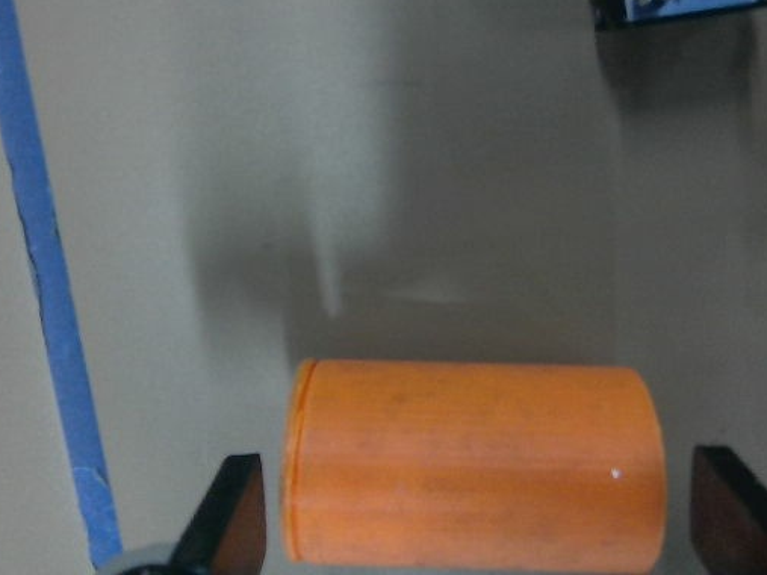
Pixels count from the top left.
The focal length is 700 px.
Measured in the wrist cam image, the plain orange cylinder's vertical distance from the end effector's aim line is 0.9 centimeters up.
